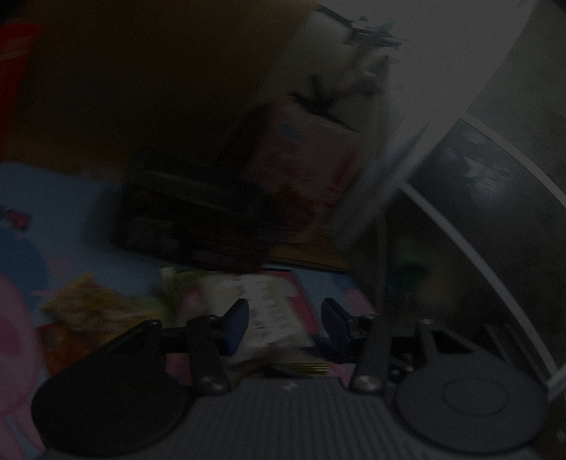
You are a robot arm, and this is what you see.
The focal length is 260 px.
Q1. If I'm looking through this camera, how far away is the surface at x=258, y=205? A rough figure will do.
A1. 40 cm

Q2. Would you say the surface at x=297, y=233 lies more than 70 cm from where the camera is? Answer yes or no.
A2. no

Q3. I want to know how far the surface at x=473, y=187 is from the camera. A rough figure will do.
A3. 52 cm

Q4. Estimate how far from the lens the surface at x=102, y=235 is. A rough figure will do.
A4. 25 cm

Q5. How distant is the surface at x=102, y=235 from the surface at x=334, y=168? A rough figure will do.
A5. 39 cm

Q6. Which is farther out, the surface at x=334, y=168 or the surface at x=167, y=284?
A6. the surface at x=334, y=168

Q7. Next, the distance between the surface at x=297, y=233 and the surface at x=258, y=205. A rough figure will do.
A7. 13 cm

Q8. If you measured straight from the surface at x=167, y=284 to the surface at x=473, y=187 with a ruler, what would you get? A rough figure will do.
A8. 65 cm

